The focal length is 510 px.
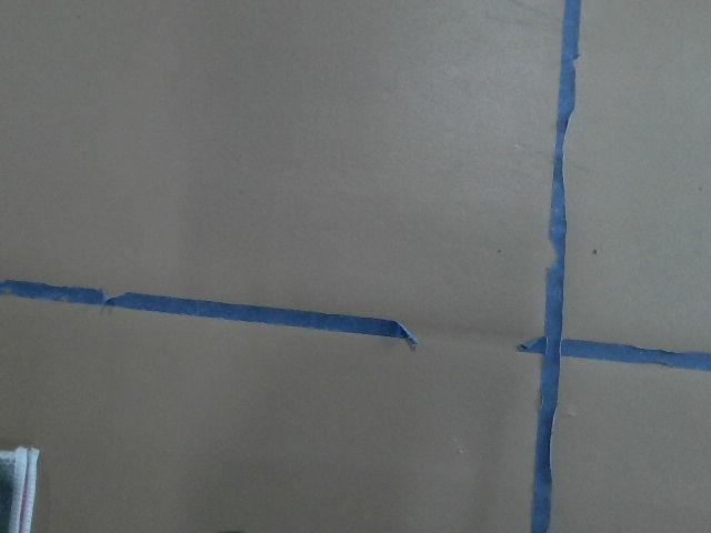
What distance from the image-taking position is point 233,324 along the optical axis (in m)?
0.31

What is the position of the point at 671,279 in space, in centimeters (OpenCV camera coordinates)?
(18.4, 0.8, 29.9)

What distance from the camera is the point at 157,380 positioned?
0.31 m

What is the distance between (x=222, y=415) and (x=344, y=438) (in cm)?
7.3

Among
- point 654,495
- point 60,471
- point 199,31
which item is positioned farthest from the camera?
point 199,31

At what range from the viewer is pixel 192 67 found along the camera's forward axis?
1.107 feet

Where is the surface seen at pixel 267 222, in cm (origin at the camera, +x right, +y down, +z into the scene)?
(-5.6, -2.6, 31.9)

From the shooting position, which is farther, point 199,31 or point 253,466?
point 199,31

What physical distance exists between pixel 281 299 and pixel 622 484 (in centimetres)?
22.0

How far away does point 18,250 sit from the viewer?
32.6 centimetres

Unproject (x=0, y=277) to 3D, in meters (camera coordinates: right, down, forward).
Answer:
(-0.226, 0.008, 0.324)

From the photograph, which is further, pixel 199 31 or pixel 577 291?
pixel 199 31

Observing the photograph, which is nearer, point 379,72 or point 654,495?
point 654,495

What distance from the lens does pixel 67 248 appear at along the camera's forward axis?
324 mm

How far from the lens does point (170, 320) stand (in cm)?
31.4

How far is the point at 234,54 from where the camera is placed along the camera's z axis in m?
0.34

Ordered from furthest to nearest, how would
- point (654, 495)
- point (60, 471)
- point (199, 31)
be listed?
1. point (199, 31)
2. point (60, 471)
3. point (654, 495)

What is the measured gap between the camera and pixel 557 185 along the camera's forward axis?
31.1cm

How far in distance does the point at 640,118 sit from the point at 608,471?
21.0 centimetres

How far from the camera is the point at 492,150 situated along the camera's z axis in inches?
12.47

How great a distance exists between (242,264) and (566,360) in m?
0.20

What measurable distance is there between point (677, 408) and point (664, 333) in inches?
1.65

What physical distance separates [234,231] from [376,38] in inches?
6.08
